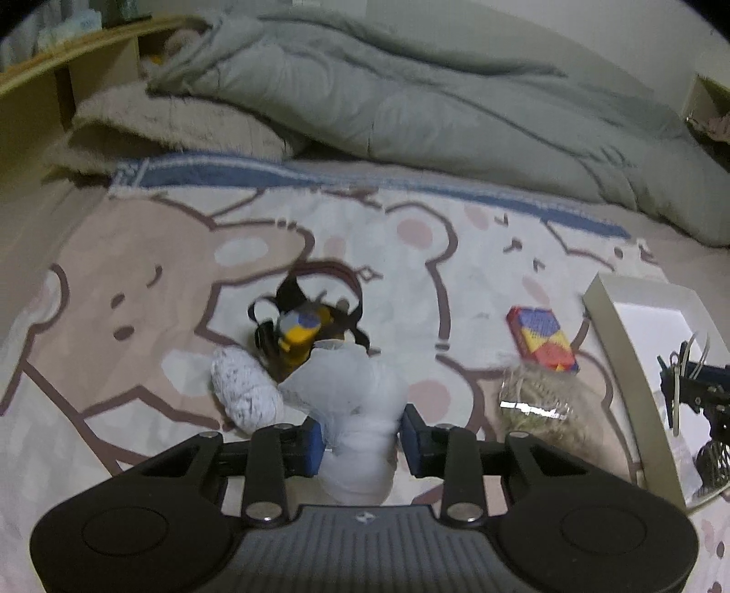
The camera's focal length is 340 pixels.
Please tell me the depth of the bear-print blanket at (x=137, y=274) as seen from the camera. I need it in cm. -> 33.0
What's the depth to the grey duvet at (x=411, y=91)? I need it in cm. -> 55.0
So how far away from us is the fuzzy pillow at (x=174, y=123) in this picture? I need it in cm. -> 39.9
